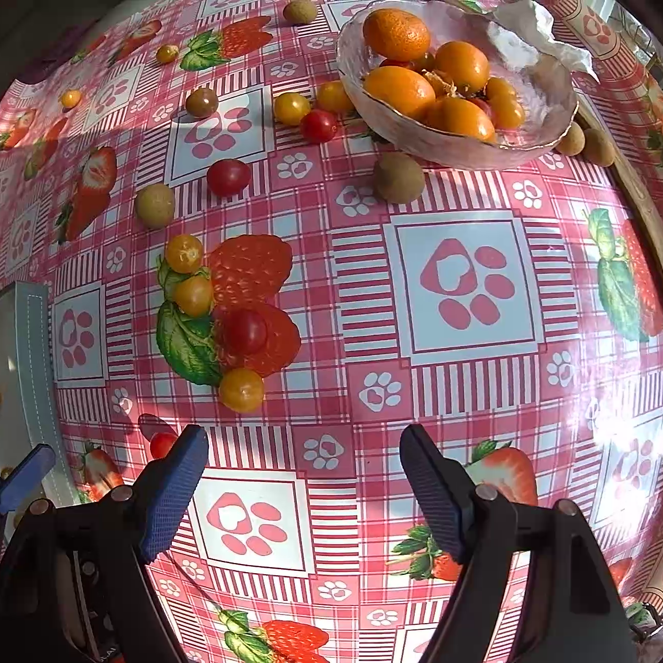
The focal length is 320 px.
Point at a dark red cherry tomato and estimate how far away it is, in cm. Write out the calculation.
Position in the image: (244, 325)
Edges: (244, 308), (244, 354)
Span in the image = 354 - 308 = 46 px
Actual span ≈ 2.2 cm
Distance = focal length * actual span / span in the image = 320 * 2.2 / 46 = 15.3 cm
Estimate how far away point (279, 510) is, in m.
0.155
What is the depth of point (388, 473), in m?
0.142
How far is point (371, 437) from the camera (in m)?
0.144
